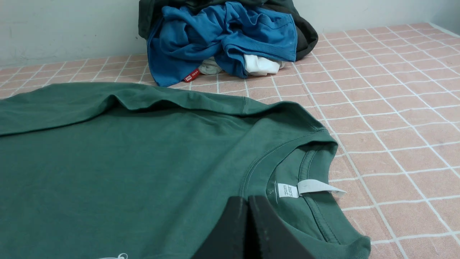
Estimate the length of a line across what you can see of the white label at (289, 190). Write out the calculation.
Physical span ~ 2.0 cm
Endpoints: (278, 190), (297, 191)
Apparent span = sqrt((297 - 278)**2 + (191 - 190)**2) = 19 px
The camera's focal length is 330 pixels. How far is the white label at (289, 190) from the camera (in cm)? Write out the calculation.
Depth = focal length * physical span / apparent span = 330 * 2.0 / 19 = 34.7 cm
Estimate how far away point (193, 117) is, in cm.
48.0
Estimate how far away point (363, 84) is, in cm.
53.0
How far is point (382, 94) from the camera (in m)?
0.496
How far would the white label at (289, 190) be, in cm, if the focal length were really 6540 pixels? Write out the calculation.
Depth = focal length * physical span / apparent span = 6540 * 2.0 / 19 = 688.4 cm
